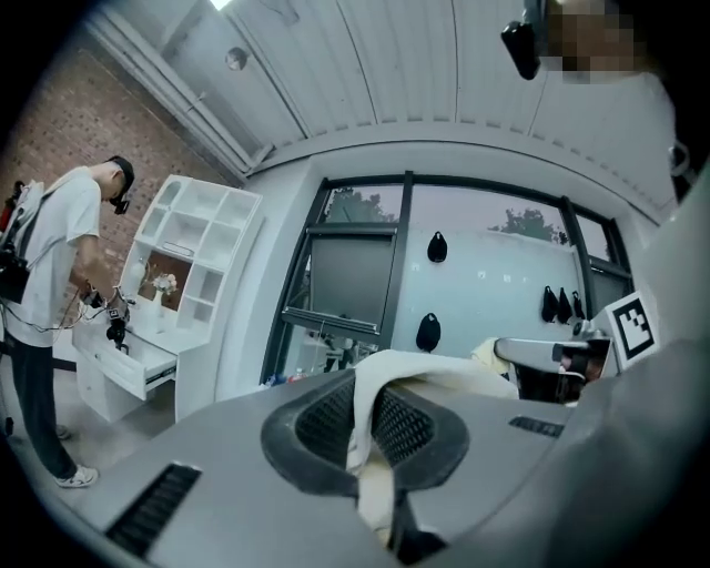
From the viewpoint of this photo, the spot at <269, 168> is 1.74 meters away.
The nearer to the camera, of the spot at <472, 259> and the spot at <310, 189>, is the spot at <472, 259>.
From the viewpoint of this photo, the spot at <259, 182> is 1.69 meters away.
